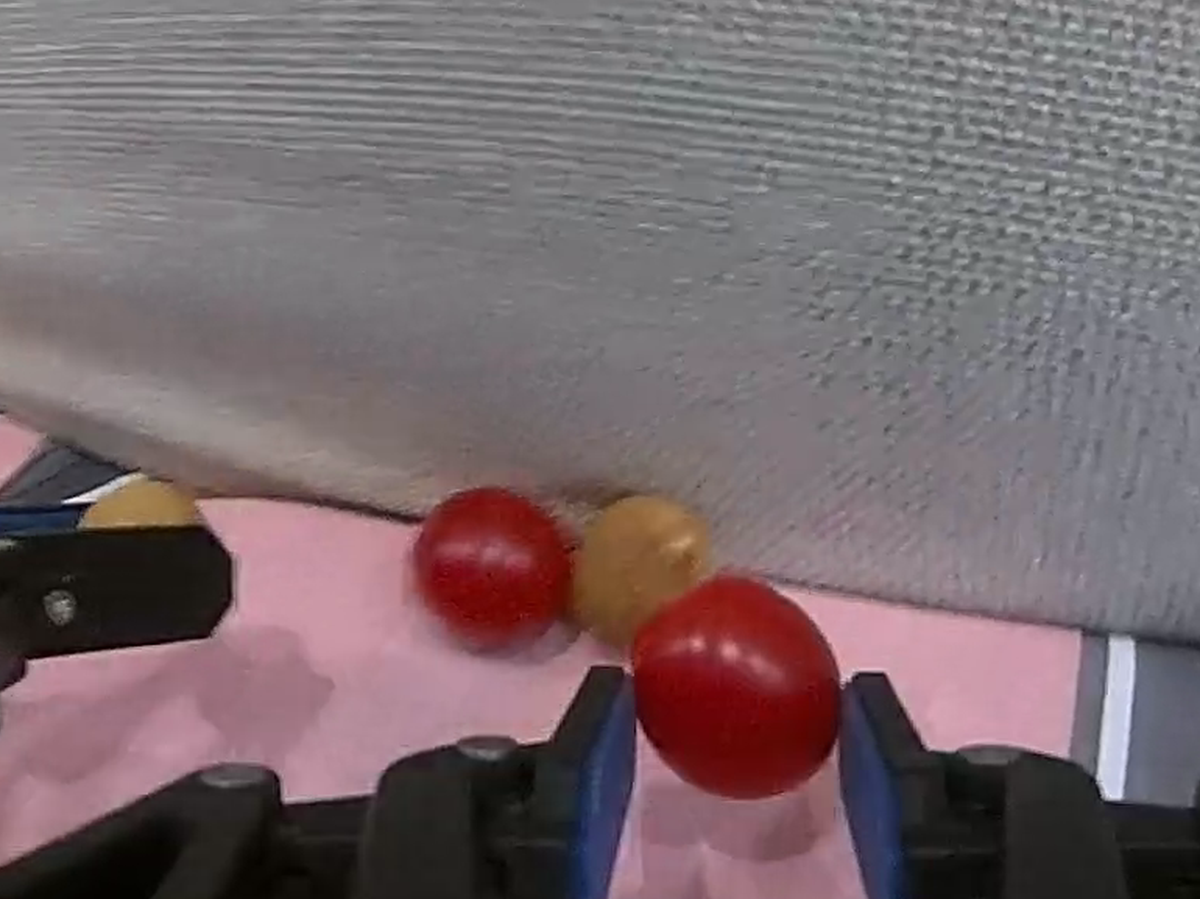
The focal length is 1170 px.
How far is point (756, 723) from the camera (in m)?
0.131
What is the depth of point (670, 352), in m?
0.169
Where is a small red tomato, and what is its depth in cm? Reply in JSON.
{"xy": [737, 670], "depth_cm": 13.1}
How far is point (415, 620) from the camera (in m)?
0.206
